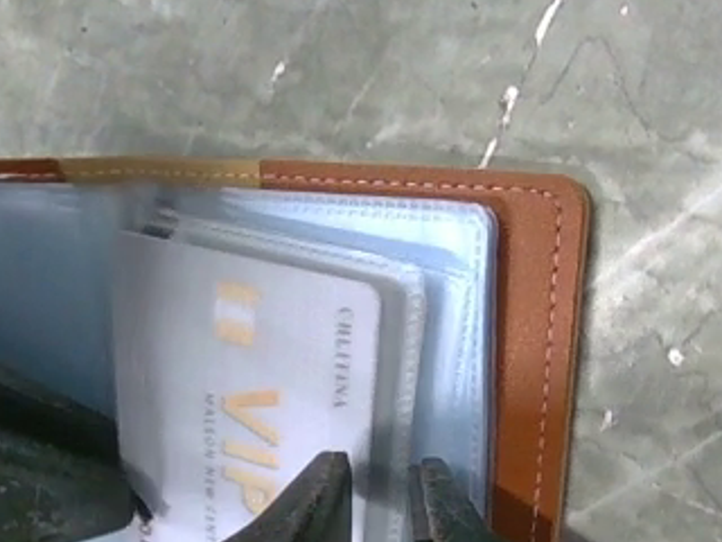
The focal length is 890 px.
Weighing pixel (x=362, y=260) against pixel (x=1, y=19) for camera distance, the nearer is pixel (x=362, y=260).
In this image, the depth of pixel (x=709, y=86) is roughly 12.2 cm.
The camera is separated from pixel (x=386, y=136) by 15.8 cm.
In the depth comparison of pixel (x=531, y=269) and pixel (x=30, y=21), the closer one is pixel (x=531, y=269).
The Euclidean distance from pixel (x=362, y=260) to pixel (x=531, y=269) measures 2.9 cm.
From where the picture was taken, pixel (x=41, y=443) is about 16.3 cm away.
